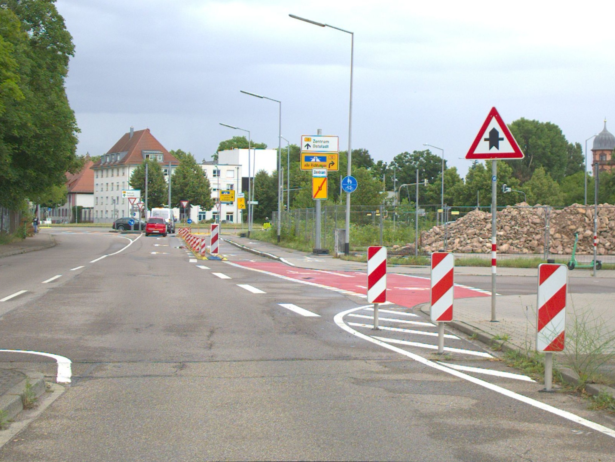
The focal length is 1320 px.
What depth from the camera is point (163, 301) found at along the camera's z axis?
2274 centimetres

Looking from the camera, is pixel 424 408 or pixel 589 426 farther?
pixel 424 408

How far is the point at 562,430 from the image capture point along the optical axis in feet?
31.2

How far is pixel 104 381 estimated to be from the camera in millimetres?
12050

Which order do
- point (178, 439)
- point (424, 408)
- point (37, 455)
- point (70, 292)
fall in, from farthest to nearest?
point (70, 292)
point (424, 408)
point (178, 439)
point (37, 455)

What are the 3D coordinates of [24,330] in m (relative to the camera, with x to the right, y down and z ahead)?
(-3.66, 1.28, 16.96)

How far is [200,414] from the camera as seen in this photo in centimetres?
1011

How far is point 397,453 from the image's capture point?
8547 millimetres

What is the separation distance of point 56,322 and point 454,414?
9289 millimetres

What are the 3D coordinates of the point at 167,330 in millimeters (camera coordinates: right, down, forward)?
(-1822, 1286, 17191)

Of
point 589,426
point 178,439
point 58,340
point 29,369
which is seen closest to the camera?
point 178,439

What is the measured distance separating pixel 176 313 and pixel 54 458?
39.1ft

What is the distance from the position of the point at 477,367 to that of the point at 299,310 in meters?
7.58

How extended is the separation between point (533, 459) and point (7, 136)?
4411 cm

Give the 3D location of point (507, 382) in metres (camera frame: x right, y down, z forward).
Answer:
(1.76, 1.32, 11.62)

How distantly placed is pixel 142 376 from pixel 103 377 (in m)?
0.37

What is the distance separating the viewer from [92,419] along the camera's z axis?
32.2 ft

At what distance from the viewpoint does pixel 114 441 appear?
348 inches

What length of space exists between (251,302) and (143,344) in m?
7.65

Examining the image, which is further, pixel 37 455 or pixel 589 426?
pixel 589 426

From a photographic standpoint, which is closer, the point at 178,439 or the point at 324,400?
the point at 178,439

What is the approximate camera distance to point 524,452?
28.3ft

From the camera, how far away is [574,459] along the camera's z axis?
331 inches
